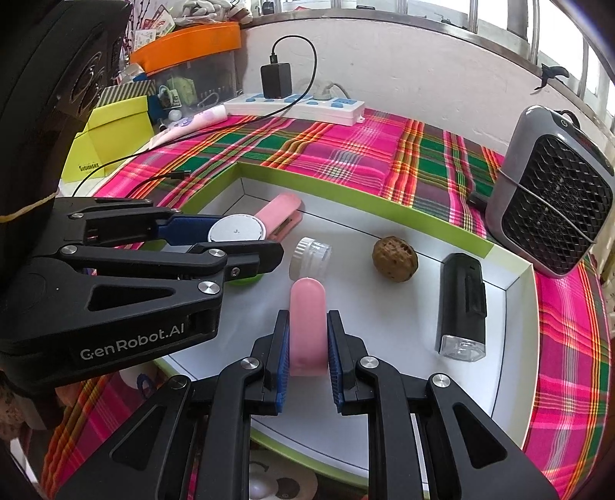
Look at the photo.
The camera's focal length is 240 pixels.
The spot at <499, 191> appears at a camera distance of 139 millimeters.
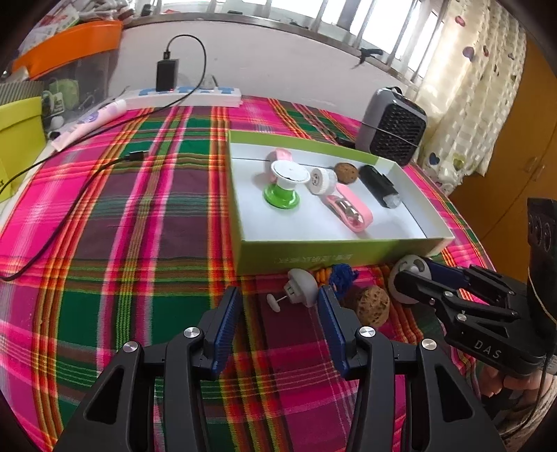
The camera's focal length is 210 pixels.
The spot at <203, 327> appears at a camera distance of 81 millimeters.
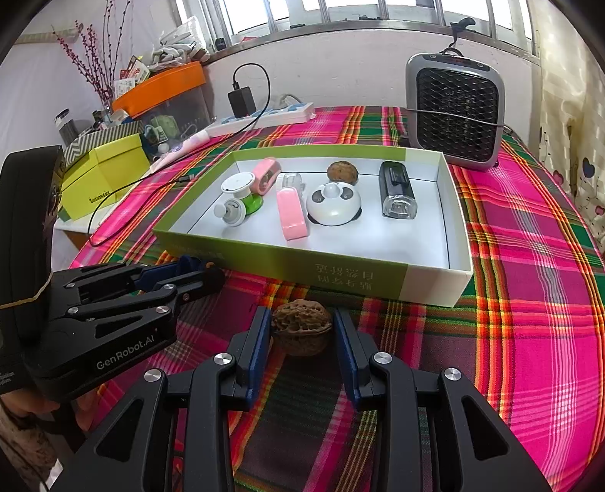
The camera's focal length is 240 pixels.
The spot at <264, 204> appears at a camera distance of 230 millimeters.
